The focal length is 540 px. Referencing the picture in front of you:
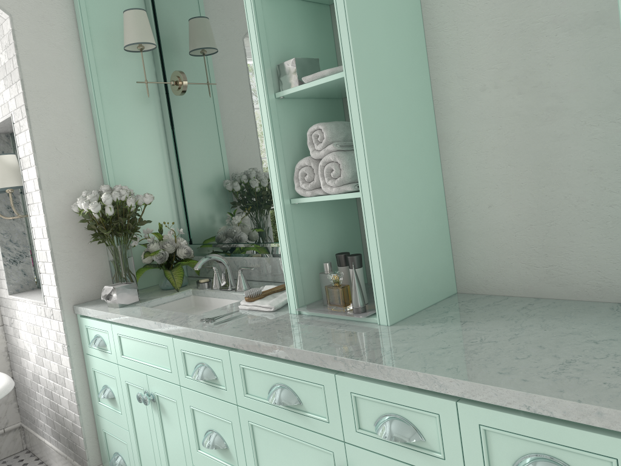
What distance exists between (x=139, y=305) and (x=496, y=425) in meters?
2.05

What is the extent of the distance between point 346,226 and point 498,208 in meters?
0.66

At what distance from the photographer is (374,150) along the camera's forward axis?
178cm

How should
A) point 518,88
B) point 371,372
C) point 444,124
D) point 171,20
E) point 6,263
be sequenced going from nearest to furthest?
point 371,372 < point 518,88 < point 444,124 < point 171,20 < point 6,263

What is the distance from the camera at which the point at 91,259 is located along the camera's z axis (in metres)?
3.10

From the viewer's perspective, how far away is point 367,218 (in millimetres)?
1790

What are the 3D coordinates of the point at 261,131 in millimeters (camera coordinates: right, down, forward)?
(-252, -404, 2771)

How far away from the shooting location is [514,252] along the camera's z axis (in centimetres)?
191

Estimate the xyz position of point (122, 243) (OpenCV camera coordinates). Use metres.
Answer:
(-1.07, 0.19, 3.05)

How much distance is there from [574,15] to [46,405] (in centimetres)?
353

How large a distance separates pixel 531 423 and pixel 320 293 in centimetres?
112

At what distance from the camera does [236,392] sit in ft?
6.51

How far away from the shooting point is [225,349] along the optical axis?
6.56 ft

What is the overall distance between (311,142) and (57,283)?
181 cm

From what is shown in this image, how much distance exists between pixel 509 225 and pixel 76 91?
2486 millimetres

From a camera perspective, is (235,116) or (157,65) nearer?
(235,116)

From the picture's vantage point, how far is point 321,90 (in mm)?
2049

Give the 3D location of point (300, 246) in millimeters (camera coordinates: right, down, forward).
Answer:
(-40, 144, 2140)

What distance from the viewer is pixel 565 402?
43.8 inches

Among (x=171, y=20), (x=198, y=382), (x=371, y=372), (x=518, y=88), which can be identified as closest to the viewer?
(x=371, y=372)

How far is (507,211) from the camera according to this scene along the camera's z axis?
1905 mm

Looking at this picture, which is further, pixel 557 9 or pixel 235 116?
pixel 235 116

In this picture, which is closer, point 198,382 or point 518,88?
point 518,88
